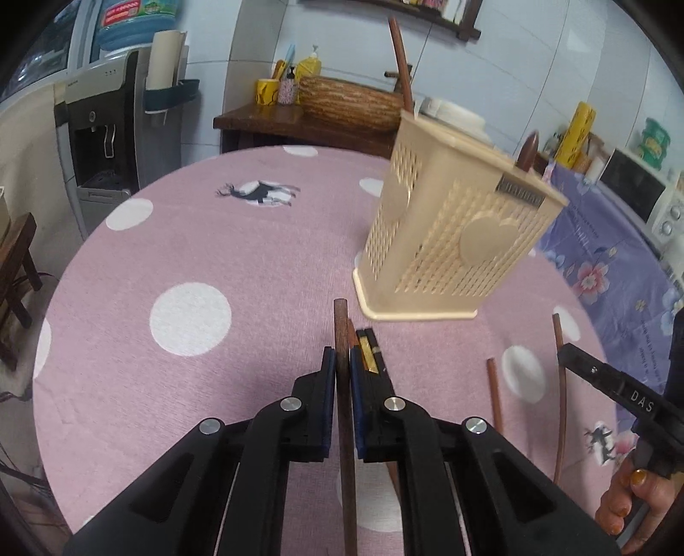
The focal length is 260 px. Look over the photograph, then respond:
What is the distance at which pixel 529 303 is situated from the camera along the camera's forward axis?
0.991 feet

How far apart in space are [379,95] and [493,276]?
2.053ft

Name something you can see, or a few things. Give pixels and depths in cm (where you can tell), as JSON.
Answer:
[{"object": "brown handle", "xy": [401, 55]}, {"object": "woven basket", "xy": [350, 103], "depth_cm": 58.5}, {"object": "gold band", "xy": [368, 348]}, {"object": "brown wooden chopstick", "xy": [340, 316]}, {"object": "water dispenser", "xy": [99, 128]}]

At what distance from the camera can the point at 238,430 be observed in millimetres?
65

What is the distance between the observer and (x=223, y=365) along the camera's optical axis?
16.2 centimetres

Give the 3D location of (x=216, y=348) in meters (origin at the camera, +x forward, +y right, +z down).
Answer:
(0.168, -0.090, 0.044)

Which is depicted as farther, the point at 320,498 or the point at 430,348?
the point at 430,348

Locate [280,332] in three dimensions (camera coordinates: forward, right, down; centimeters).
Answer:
(19.2, -4.7, 3.4)

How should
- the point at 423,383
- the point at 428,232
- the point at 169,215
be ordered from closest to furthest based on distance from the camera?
the point at 428,232 < the point at 423,383 < the point at 169,215

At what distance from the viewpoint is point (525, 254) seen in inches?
7.35

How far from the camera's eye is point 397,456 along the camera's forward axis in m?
0.063

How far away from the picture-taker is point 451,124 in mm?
549

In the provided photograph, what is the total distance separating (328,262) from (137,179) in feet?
2.292

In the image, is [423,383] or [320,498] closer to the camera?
[320,498]

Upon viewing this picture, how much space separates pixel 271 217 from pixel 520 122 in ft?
4.183

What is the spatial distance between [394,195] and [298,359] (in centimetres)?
13.2

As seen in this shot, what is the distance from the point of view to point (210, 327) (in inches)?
7.00

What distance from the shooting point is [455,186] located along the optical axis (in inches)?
5.14
